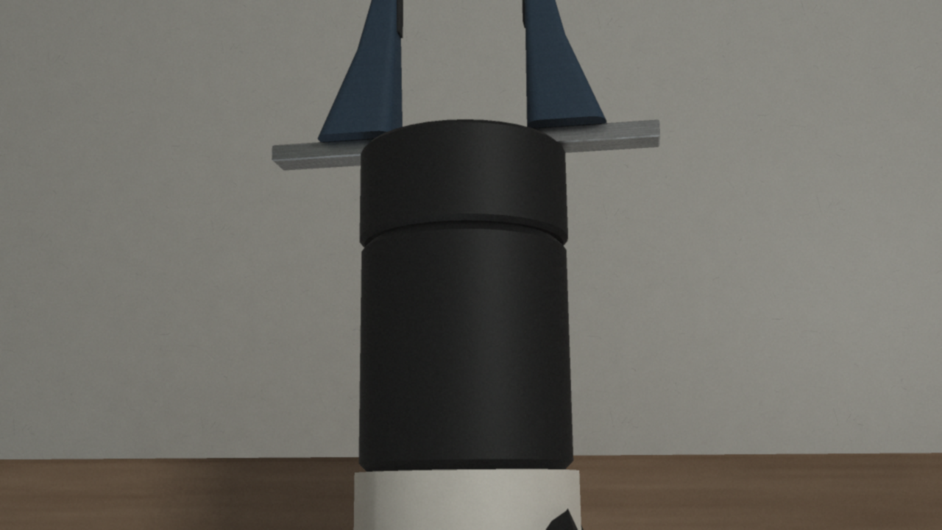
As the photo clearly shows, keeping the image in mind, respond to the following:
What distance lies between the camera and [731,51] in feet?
3.979

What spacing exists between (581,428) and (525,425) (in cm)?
86.4

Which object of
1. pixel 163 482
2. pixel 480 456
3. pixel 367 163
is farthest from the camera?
pixel 163 482

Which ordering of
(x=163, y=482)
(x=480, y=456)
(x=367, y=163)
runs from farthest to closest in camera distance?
(x=163, y=482) → (x=367, y=163) → (x=480, y=456)

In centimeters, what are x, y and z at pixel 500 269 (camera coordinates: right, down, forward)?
(0.9, 0.1, 30.5)

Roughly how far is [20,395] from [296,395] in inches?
14.05

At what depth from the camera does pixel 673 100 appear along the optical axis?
3.970 feet

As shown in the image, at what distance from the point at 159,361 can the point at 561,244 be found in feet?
3.294

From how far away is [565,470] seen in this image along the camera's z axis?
30.4 cm

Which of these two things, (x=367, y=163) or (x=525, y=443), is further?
(x=367, y=163)

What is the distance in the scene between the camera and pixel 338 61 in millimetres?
1285

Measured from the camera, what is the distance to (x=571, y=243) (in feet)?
3.907

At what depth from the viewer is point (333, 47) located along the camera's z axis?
4.232ft

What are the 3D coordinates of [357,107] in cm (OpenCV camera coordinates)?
(-3.9, -5.4, 34.5)

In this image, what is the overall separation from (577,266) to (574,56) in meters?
0.851

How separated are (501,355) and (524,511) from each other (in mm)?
46

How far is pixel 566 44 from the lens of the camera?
0.341m

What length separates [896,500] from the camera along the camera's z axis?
16.59 inches

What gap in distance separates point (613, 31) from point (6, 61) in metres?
0.813

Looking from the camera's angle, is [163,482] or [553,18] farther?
[163,482]

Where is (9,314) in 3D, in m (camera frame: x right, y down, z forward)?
(-0.588, 0.063, 1.276)

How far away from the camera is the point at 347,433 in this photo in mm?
1181

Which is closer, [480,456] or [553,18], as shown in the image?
[480,456]
